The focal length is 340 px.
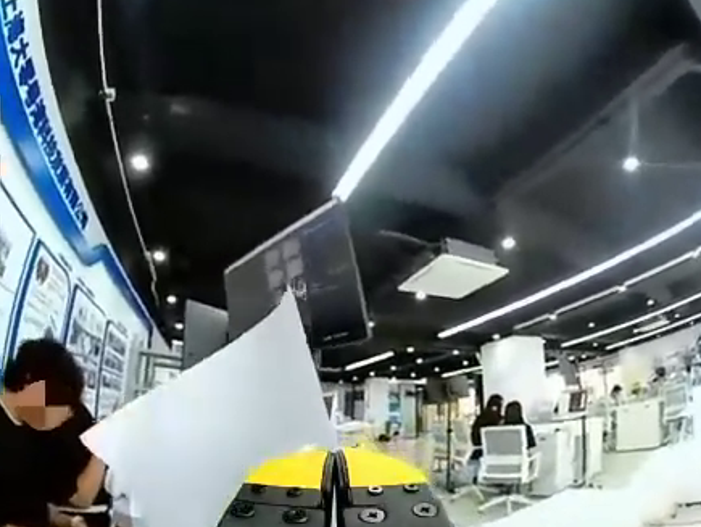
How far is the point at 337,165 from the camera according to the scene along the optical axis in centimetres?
254.1

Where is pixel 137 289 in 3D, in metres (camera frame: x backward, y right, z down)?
(-3.761, -2.736, 0.279)

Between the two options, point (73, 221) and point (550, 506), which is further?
point (73, 221)

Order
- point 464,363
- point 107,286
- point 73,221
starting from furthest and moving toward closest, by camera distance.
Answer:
point 464,363, point 107,286, point 73,221

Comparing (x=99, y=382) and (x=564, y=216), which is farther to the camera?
(x=564, y=216)

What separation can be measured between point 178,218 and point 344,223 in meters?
2.78

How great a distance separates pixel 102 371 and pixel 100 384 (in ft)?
0.44

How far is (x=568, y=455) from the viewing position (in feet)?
8.29

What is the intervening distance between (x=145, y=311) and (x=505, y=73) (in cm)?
498.9

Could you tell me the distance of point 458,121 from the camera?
7.122 ft

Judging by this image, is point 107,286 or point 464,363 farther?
point 464,363

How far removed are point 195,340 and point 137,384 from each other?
3598mm

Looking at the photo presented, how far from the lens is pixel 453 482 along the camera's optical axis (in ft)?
11.58

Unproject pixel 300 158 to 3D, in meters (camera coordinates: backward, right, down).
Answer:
(-2.481, -0.370, -0.801)

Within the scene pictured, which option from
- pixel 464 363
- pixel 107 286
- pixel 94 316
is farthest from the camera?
pixel 464 363

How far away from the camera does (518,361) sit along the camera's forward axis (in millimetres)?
5594

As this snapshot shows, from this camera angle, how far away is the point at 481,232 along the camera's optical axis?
129.25 inches

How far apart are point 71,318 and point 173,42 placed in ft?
6.85

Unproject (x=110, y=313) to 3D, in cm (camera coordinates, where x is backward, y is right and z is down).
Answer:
(-287.4, -249.8, 46.6)

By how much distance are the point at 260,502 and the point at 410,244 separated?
137.66 inches

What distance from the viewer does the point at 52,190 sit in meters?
1.47

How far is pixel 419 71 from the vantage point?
144.2cm

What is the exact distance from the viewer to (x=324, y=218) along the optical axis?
0.84 m
